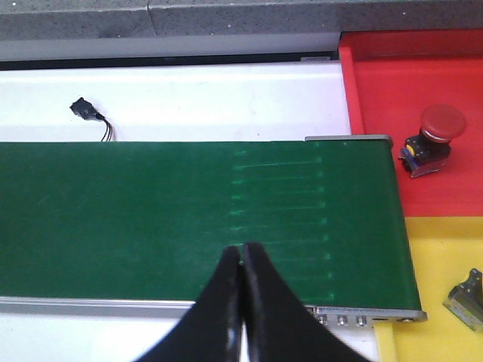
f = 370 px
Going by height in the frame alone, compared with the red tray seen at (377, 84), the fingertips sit lower.
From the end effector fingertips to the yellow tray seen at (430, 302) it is 11 inches.
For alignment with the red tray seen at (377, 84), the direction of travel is right.
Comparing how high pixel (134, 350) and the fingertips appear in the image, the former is lower.
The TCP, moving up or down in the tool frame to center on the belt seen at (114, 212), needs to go 3 inches down.
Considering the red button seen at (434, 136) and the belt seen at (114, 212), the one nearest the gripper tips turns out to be the belt.
